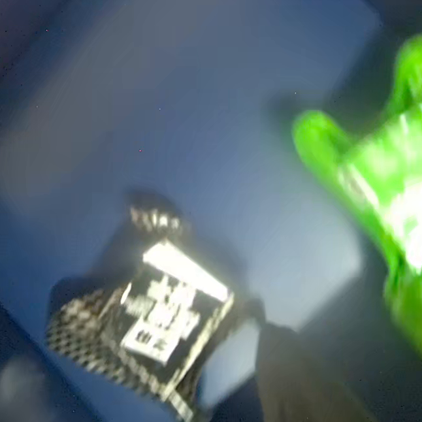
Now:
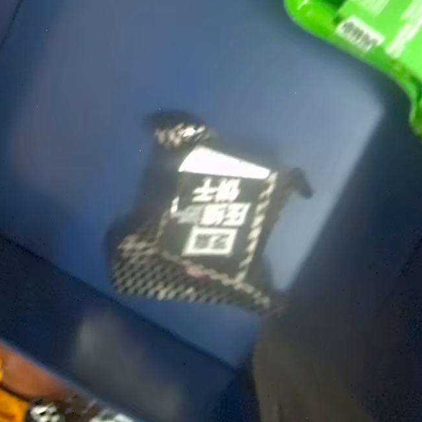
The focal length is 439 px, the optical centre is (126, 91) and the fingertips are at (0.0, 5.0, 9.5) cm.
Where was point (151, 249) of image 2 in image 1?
[93, 322]
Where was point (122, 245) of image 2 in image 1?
[65, 308]
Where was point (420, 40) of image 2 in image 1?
[415, 217]
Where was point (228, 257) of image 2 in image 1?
[163, 364]
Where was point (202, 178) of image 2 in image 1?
[160, 274]
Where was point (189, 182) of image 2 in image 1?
[148, 273]
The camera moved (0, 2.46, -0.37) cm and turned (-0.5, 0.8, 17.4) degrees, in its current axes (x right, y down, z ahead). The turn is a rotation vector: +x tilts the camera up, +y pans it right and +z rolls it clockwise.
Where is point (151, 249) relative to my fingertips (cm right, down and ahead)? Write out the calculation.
Match in image 1: (93, 322)
Lens distortion: small
Corrected for the turn = (93, 322) rotated by (0.5, -0.8, -17.4) degrees = (157, 317)
Parallax in y = 317 - 249 = 68 px
Pixels from centre = 317 - 91 = 226 px
Depth = (focal length * move down - pixels from centre * move ahead) / parallax = (439 * 2.46 - 226 * (-0.37)) / 68 = (1079.94 - (-83.62)) / 68 = 1163.56 / 68 = 17.1 cm
Right of the camera ~ 1.0 cm
Down from the camera ~ 5.7 cm
Offset = (right, down, depth) - fingertips = (1.0, 5.7, 17.1) - (0.0, 5.0, 9.5) = (1.0, 0.7, 7.6) cm
If I closed now, would that point be between the fingertips? no
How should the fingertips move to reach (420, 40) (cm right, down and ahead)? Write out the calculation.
Match in image 1: (415, 217)
Lens distortion: small, but non-square pixels can throw off triangulation
Depth ~ 15.3 cm
Right of the camera = (x - centre x) * depth / focal length = (420 - 126) * 15.3 / 439 = 10.2 cm
Down from the camera = (y - centre y) * depth / focal length = (40 - 91) * 15.3 / 439 = -1.8 cm
Offset = (right, down, depth) - fingertips = (10.2, -1.8, 15.3) - (0.0, 5.0, 9.5) = (10.2, -6.8, 5.8) cm
If I closed now, would that point be between the fingertips? no
